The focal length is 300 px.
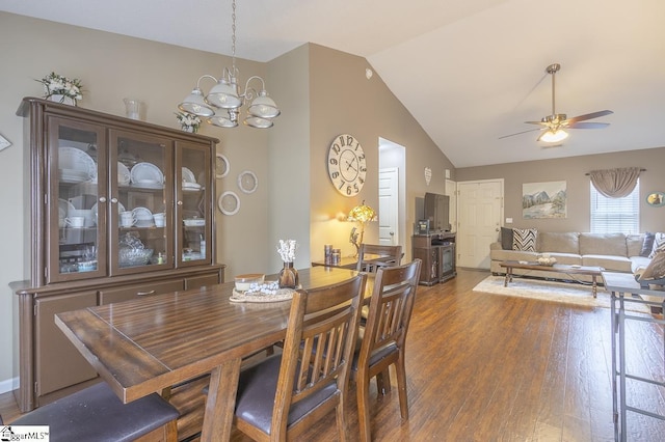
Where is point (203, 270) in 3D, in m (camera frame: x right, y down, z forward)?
(-1.15, 0.44, 2.65)

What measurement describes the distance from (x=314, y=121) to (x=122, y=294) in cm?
247

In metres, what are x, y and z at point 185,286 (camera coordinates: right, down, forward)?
(-1.25, 0.56, 2.53)

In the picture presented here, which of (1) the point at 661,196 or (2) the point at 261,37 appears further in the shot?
(1) the point at 661,196

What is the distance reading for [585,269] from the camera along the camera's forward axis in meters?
4.66

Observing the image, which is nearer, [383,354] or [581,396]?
[383,354]

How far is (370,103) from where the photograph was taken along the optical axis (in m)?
4.37

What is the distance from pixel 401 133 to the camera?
16.9ft

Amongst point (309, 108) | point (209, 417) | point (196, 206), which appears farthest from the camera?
point (309, 108)

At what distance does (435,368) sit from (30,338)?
2.80 metres

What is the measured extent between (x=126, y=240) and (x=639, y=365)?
4313 millimetres

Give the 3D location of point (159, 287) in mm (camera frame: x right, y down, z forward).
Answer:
(-1380, 535, 2383)

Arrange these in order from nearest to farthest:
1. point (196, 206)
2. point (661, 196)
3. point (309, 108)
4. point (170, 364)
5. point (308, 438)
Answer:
point (170, 364) → point (308, 438) → point (196, 206) → point (309, 108) → point (661, 196)

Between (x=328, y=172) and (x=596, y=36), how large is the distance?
3561 mm

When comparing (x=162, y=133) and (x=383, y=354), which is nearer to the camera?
(x=383, y=354)

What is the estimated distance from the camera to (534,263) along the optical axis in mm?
5363

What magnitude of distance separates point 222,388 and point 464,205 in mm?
7476

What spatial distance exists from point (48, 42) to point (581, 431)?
440 cm

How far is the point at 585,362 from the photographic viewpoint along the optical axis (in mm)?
2559

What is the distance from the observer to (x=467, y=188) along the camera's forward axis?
294 inches

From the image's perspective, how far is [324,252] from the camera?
3520 mm

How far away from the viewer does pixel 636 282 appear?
169 cm

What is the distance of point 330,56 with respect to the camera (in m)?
3.62
